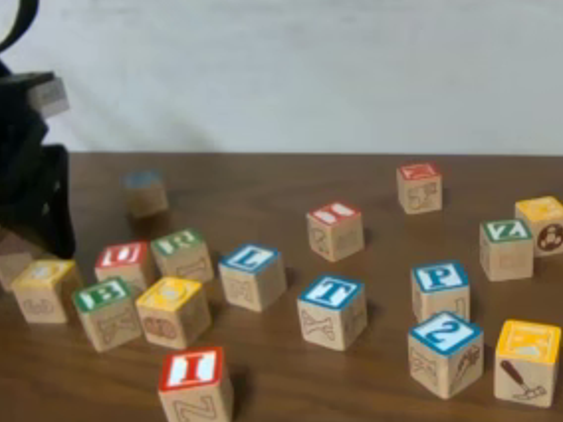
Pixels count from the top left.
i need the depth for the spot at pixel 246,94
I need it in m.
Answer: 0.652 meters
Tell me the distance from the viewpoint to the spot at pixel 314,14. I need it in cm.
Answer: 59.4 centimeters
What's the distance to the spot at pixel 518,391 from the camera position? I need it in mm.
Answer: 311 millimeters
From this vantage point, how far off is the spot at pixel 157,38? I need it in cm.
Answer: 65.6 centimeters
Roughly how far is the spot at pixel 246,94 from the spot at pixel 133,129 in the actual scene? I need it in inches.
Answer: 5.3 inches
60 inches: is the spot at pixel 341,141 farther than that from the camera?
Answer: no
